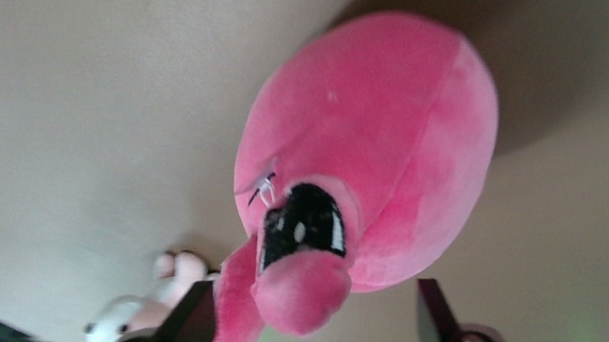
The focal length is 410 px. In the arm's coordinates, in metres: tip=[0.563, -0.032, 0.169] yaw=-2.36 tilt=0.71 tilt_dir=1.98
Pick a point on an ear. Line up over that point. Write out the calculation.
Ear: pixel (240, 324)
Spot straight below the gripper: (316, 292)
Offset right in the image: about -0.036 m
Offset up in the image: about -0.033 m
Image right, in the arm's axes = (cos(yaw), sin(yaw)) = (cos(-2.36), sin(-2.36)) = (-0.710, -0.704)
Image up, in the arm's axes = (-sin(yaw), cos(yaw)) = (0.704, -0.710)
Move = offset right * image right + offset up * image up = -0.036 * (-0.710, -0.704) + (-0.033) * (0.704, -0.710) = (0.002, 0.049) m
New position = tip + move = (0.563, -0.032) + (0.002, 0.049) = (0.565, 0.017) m
Length of the move = sqrt(0.002^2 + 0.049^2) = 0.049 m
Lined up before moving (within 0.02 m)? 0.049 >= 0.02, so no
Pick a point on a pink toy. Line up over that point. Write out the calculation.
Pink toy: pixel (366, 148)
Spot straight below the gripper: (316, 292)
Offset right in the image: about 0.003 m
Offset up in the image: about 0.026 m
Image right, in the arm's axes = (cos(yaw), sin(yaw)) = (cos(-2.36), sin(-2.36)) = (-0.710, -0.704)
Image up, in the arm's axes = (-sin(yaw), cos(yaw)) = (0.704, -0.710)
Move = offset right * image right + offset up * image up = 0.003 * (-0.710, -0.704) + 0.026 * (0.704, -0.710) = (0.016, -0.021) m
New position = tip + move = (0.563, -0.032) + (0.016, -0.021) = (0.579, -0.053) m
Length of the move = sqrt(0.016^2 + (-0.021)^2) = 0.026 m
Lined up before moving (within 0.02 m)? 0.026 >= 0.02, so no
